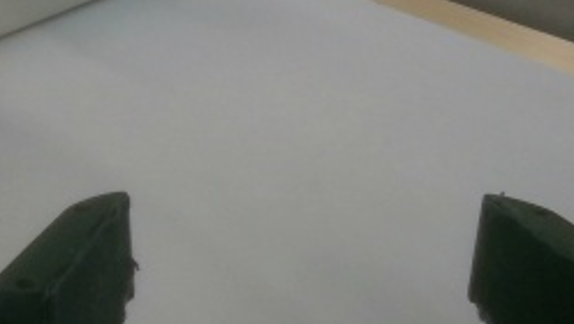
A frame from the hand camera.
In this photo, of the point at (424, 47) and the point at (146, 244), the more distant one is the point at (424, 47).
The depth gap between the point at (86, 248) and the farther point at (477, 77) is 0.287 meters.
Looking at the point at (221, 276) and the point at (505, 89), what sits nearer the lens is the point at (221, 276).
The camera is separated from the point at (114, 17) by 0.396 meters.
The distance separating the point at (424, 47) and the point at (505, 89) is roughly 0.068 meters.
